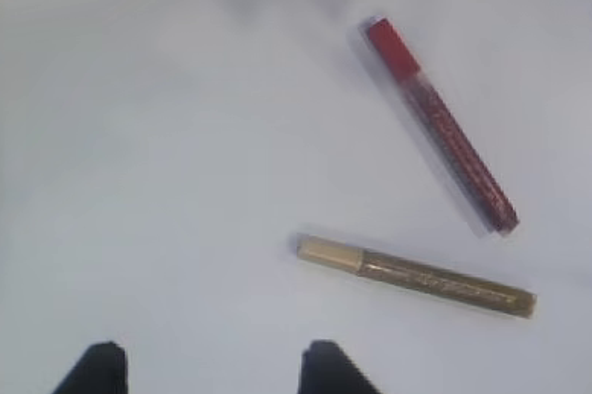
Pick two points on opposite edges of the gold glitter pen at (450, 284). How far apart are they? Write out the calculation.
Actual span ≈ 12.7 cm
Opposite edges: (299, 246), (535, 306)
Span in the image = √((535 − 299)² + (306 − 246)²) = 244 px
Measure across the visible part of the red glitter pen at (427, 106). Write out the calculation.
Actual span ≈ 12.8 cm
Opposite edges: (372, 23), (509, 230)
Span in the image = √((509 − 372)² + (230 − 23)²) = 248 px
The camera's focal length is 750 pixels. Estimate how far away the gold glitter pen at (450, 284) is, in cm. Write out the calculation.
Distance = focal length × actual span / span in the image = 750 × 12.7 / 244 = 39.0 cm
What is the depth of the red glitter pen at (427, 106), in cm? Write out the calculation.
Distance = focal length × actual span / span in the image = 750 × 12.8 / 248 = 38.7 cm
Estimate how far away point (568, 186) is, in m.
0.404
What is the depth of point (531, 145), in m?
0.402
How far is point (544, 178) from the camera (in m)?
0.403
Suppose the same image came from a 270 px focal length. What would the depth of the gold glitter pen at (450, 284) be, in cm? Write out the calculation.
Distance = focal length × actual span / span in the image = 270 × 12.7 / 244 = 14.1 cm
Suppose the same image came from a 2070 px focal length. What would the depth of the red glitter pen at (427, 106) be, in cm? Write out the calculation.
Distance = focal length × actual span / span in the image = 2070 × 12.8 / 248 = 106.8 cm
